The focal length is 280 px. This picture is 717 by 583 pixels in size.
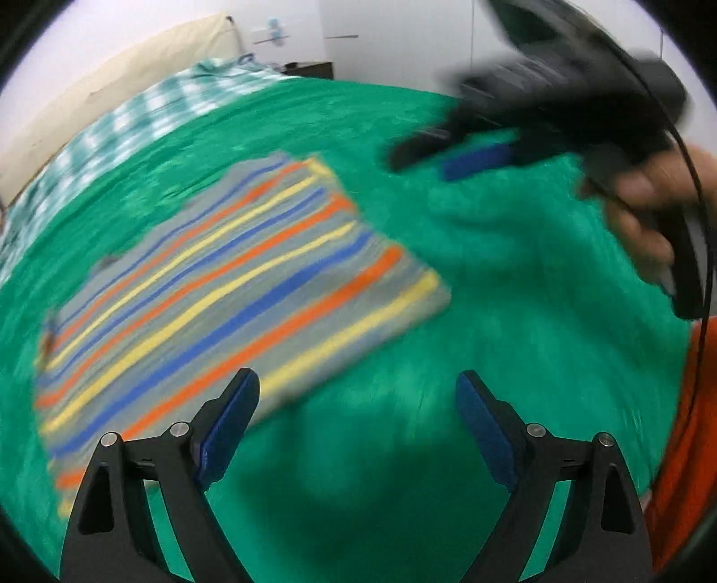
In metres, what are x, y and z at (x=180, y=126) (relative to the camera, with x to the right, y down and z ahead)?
(-0.558, -0.549, 0.633)

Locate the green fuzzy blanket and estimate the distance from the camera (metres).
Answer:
(493, 314), 0.185 metres

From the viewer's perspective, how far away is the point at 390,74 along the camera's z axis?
1188 millimetres

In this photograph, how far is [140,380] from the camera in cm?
15.9

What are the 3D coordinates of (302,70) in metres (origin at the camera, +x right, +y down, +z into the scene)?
(-0.281, -1.240, 1.119)

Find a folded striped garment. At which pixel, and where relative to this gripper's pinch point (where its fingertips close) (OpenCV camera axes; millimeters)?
(215, 287), offset (-112, -43, 75)

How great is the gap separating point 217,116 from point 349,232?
2.197 feet

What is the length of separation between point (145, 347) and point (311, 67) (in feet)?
5.323

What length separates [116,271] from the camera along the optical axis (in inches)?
9.14

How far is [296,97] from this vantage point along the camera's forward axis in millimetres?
548

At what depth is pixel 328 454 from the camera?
137 mm

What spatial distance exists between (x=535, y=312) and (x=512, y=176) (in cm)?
20.9

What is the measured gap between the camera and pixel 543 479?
0.144 ft

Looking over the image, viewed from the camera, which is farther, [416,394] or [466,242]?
[466,242]

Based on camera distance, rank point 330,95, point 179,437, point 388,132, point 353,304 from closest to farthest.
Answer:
point 179,437
point 353,304
point 388,132
point 330,95

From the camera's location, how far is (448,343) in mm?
176

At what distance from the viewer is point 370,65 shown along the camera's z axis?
4.045ft

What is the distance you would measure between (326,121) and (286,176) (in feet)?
0.681

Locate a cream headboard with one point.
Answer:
[135, 58]

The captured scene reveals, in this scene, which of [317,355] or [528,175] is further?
[528,175]
